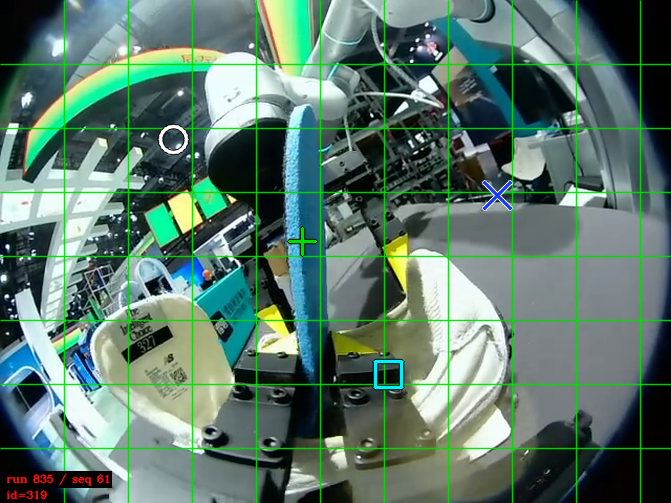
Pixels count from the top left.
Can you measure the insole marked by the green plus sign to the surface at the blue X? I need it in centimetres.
298.4 cm
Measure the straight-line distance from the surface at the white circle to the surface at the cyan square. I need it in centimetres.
693.4 cm
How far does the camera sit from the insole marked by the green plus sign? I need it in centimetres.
7.8 cm
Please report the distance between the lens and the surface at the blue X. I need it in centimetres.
208.4 cm
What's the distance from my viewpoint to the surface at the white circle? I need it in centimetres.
450.6 cm
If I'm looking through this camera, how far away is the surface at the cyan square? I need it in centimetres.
7.3 cm
